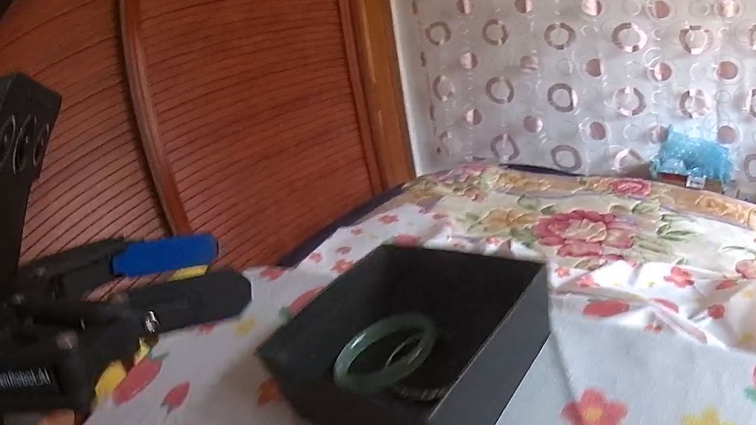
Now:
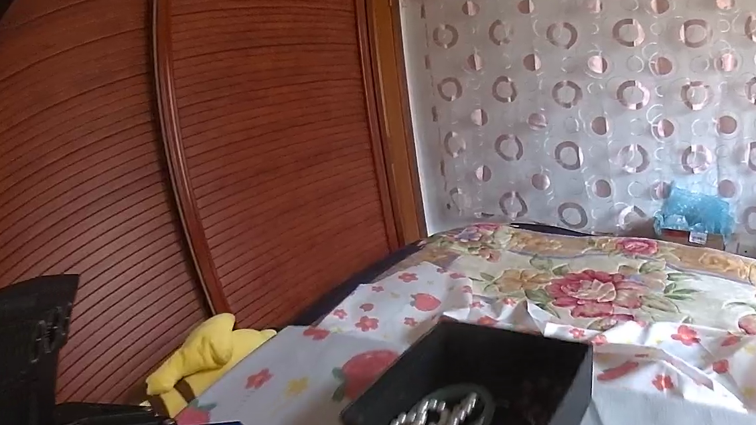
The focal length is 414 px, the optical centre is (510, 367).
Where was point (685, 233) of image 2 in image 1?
[682, 178]
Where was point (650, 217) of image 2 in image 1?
[646, 160]
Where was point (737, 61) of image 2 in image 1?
[739, 8]
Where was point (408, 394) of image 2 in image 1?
[342, 327]
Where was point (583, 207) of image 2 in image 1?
[577, 149]
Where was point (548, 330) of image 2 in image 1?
hidden
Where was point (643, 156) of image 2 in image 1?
[640, 99]
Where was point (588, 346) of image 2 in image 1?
[545, 268]
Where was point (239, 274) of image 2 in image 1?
[215, 225]
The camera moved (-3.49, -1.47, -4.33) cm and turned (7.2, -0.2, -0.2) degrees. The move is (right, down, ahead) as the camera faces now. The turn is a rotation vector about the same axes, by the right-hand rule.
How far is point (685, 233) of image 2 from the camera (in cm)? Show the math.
Same point in image 1: (682, 178)
Lens distortion: too large to triangulate
Depth: about 166.3 cm
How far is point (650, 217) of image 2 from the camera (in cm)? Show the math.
Same point in image 1: (646, 160)
Lens distortion: too large to triangulate
Depth: about 188.0 cm
